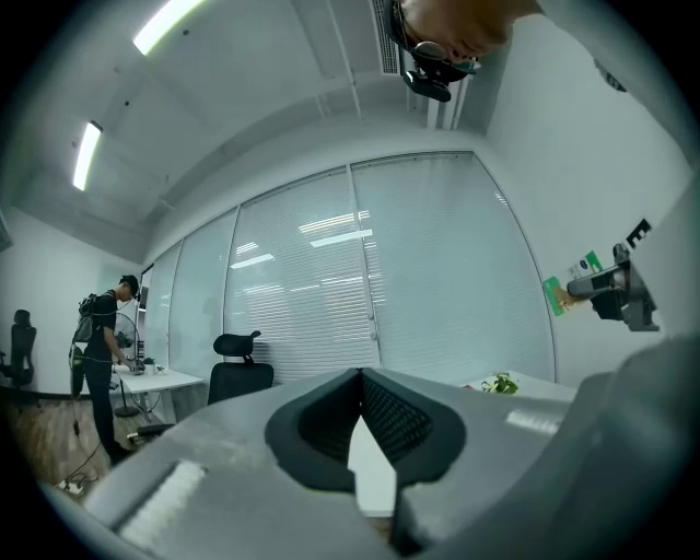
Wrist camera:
### How far away does the spot at [265, 183] sit from the point where this was shot? Roughly is fine. Tell me briefly.
It's 128 centimetres away.

### How far back from the lens is the spot at [314, 188]? Roughly is fine. Tell me briefly.
Roughly 115 centimetres.

### please estimate depth for the spot at [265, 384]
Roughly is fine. Tell me briefly.
The depth is 70 centimetres.

### which of the spot at [277, 245] and the spot at [253, 171] does the camera see from farther away
Tell me briefly.
The spot at [253, 171], it's more distant.

### Answer this for the image: the spot at [224, 237] closer to the camera than the spot at [456, 235]?
No

